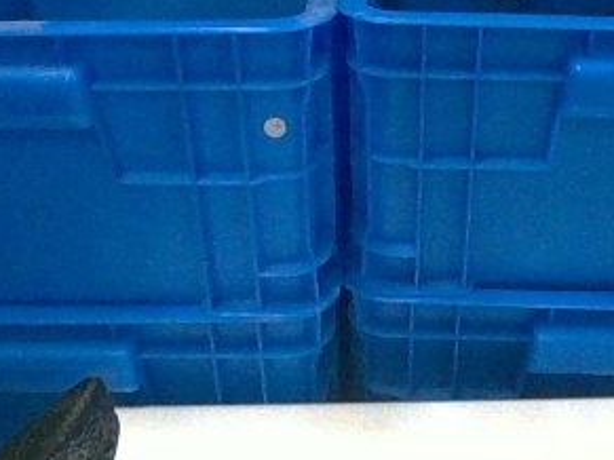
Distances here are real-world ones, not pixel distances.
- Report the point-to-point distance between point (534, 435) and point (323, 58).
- ~22.2 centimetres.
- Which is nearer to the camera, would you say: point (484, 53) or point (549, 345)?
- Point (484, 53).
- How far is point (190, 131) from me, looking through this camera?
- ~39.6 centimetres.
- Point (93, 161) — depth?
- ~41.2 centimetres.
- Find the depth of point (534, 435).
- ~43.7 centimetres.
